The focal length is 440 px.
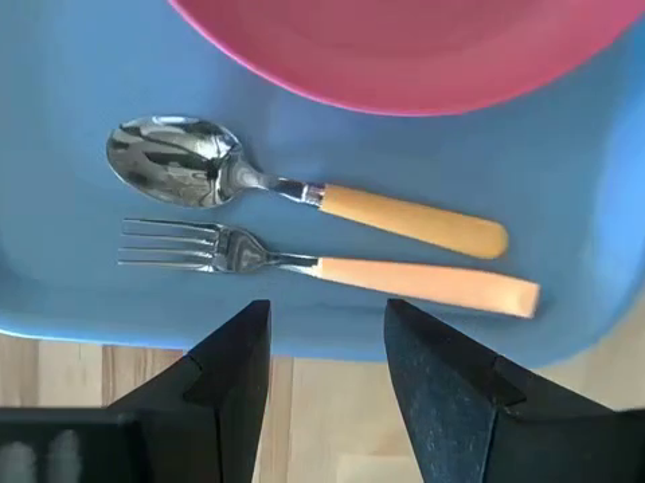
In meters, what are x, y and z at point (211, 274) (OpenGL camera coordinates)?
(-0.056, -0.017, -0.217)

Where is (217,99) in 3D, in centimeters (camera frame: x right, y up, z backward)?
(-5.0, 6.7, -20.3)

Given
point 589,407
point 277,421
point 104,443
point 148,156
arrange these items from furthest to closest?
point 277,421, point 148,156, point 589,407, point 104,443

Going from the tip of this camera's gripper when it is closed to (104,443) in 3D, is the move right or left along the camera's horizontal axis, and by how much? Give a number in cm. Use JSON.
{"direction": "left", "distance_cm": 2.1}

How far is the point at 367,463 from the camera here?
24.8 cm

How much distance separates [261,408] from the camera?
3.56 inches

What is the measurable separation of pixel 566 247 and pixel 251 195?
0.549 feet

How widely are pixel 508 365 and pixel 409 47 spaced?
164mm

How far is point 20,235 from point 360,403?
0.642 ft

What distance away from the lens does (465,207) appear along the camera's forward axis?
227 mm

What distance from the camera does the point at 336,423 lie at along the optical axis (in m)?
0.241

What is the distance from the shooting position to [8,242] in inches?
7.91

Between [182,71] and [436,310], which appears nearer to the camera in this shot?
[182,71]

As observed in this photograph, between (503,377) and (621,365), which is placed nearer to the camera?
(503,377)

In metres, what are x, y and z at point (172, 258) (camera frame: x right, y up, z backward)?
(-0.075, -0.008, -0.213)

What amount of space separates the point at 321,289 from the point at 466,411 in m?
0.158

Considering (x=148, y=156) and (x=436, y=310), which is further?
(x=436, y=310)

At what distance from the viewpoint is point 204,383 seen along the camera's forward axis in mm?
63

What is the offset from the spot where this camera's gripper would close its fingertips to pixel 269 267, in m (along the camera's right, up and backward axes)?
(-0.030, 0.007, -0.111)

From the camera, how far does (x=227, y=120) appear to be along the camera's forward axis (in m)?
0.205

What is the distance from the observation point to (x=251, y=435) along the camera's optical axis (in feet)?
0.267

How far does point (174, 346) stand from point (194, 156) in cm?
9.0

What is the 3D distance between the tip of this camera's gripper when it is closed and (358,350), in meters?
0.111

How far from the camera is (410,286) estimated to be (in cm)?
22.0

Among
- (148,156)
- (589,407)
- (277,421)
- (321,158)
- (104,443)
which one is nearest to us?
(104,443)

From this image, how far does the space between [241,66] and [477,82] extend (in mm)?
105

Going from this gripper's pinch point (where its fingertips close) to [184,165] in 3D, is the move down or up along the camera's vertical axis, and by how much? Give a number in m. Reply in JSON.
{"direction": "up", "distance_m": 0.054}
